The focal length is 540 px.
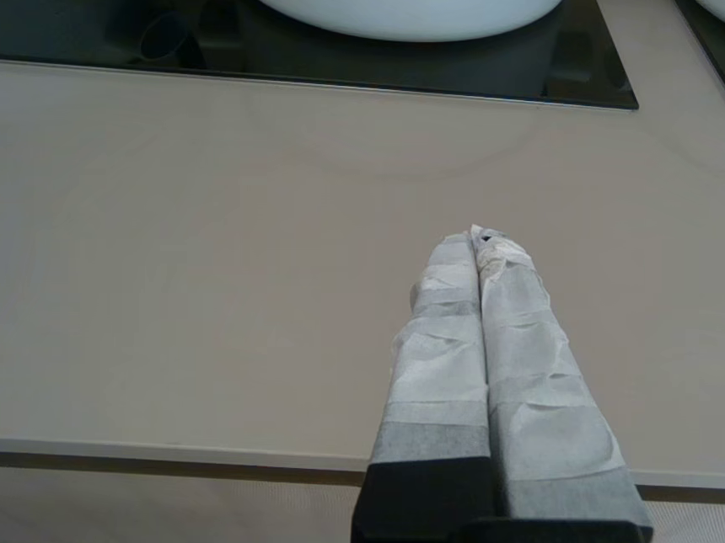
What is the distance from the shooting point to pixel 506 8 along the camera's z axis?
40.5 centimetres

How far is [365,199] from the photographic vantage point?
32.6 cm

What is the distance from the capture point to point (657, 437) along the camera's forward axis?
22.8 cm

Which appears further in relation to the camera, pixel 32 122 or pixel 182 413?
pixel 32 122

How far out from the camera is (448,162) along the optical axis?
34.4 centimetres

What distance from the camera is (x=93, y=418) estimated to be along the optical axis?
248mm

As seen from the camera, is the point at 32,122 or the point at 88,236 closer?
the point at 88,236

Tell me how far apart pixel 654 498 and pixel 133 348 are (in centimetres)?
24.7

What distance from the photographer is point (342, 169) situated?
0.343 m

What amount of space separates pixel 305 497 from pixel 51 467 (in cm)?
10.7

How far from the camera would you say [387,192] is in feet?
1.081

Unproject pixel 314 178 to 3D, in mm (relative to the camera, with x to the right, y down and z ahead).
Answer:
(-28, -57, 338)

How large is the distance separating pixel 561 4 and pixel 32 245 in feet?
1.478

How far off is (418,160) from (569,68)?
0.165 meters

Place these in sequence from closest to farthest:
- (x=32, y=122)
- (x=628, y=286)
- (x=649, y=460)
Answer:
(x=649, y=460), (x=628, y=286), (x=32, y=122)

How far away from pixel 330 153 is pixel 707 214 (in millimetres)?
241

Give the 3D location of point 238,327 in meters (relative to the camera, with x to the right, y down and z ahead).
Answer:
(-0.059, 0.027, 0.274)

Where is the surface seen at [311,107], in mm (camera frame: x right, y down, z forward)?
(-34, -114, 382)

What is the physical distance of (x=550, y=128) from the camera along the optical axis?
1.196 feet

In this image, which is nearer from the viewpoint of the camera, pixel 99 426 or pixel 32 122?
pixel 99 426

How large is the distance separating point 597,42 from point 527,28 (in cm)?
6.0

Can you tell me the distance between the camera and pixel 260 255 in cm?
30.2

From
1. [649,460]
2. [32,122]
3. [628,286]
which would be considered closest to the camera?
[649,460]
